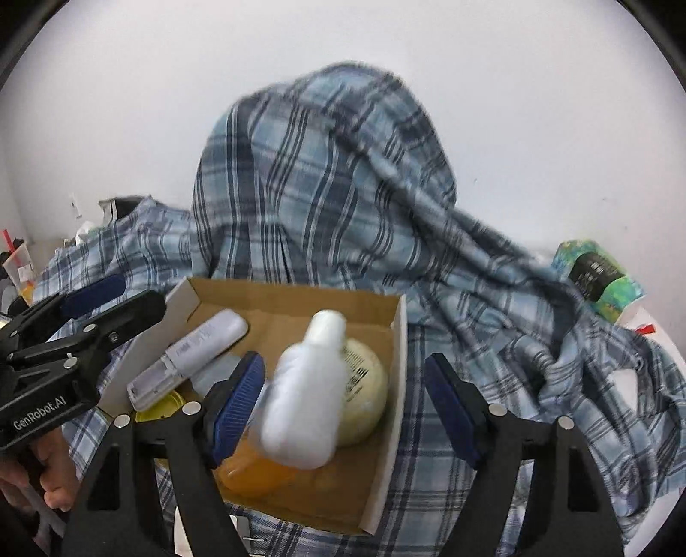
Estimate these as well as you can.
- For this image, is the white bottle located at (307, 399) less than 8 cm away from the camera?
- no
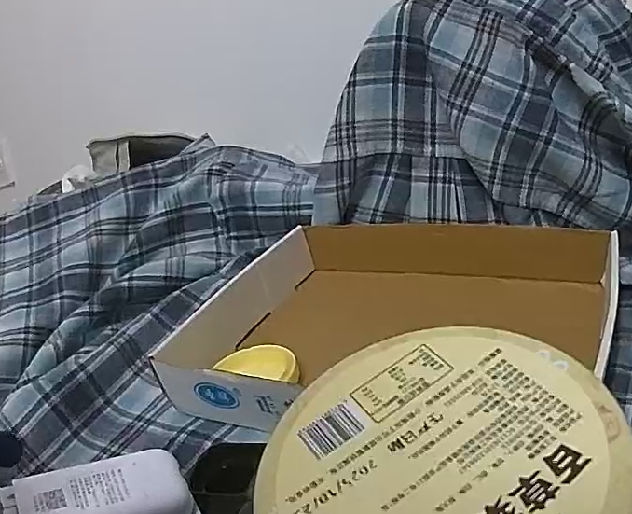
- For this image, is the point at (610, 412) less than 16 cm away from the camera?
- yes
